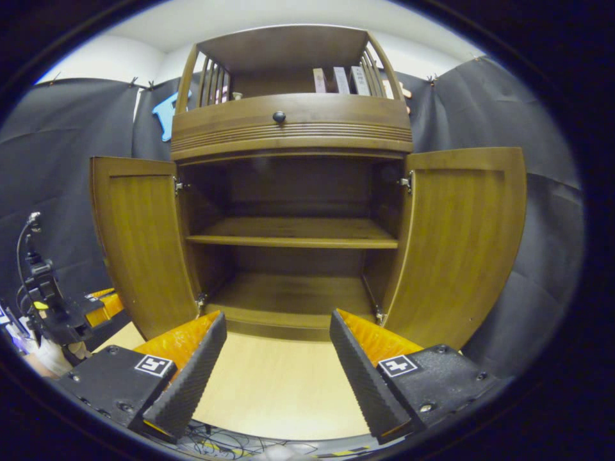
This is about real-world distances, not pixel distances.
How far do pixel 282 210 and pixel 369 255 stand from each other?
1.315 ft

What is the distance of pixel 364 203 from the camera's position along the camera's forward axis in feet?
2.613

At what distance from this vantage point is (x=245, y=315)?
0.563m

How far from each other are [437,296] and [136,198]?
633 mm

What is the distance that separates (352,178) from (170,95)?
3.797 ft

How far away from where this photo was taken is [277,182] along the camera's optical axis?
796 millimetres

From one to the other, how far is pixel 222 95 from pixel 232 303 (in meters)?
0.920

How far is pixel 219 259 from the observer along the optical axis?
2.376 ft

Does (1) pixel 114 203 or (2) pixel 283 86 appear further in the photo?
(2) pixel 283 86

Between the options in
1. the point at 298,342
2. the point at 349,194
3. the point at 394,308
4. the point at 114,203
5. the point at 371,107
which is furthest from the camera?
the point at 349,194

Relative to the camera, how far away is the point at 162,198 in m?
0.399

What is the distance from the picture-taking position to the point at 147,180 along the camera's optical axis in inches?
13.34

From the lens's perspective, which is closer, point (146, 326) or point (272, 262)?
point (146, 326)

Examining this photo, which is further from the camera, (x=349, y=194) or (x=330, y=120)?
(x=349, y=194)

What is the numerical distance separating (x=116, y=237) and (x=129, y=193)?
4.33 inches

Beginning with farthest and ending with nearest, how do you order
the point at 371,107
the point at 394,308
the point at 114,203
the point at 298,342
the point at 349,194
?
the point at 349,194 → the point at 298,342 → the point at 394,308 → the point at 371,107 → the point at 114,203

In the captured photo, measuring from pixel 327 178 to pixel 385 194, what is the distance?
0.283 metres

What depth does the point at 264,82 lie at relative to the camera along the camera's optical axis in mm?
662

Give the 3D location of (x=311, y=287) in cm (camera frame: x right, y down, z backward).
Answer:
(1.8, 25.0, -77.1)

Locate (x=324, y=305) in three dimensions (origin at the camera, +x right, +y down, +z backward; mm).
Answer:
(64, 286, -646)

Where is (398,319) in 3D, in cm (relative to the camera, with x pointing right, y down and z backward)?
(23.0, 23.9, -42.1)

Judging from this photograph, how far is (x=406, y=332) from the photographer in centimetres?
37.1

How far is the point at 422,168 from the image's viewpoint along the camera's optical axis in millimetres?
340
